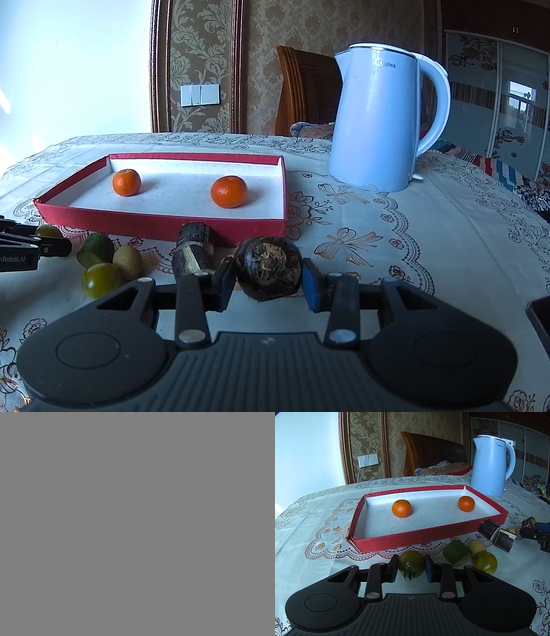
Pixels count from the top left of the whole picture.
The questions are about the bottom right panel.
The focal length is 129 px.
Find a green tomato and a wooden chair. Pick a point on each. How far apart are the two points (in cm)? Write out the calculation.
Green tomato: pixel (410, 563), depth: about 13.2 cm
Wooden chair: pixel (433, 451), depth: about 136.6 cm
Gap across the image: about 98.8 cm
Depth gap = 136.6 - 13.2 = 123.4 cm
Total distance = sqrt(gap across the image^2 + depth gap^2) = sqrt(98.8^2 + 123.4^2) = 158.1 cm
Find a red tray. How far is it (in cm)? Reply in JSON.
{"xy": [412, 536], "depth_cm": 19.6}
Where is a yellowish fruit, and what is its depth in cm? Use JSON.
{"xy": [477, 548], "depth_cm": 17.0}
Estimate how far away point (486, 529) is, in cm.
20.3
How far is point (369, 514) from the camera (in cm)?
30.0
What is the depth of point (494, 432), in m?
2.20
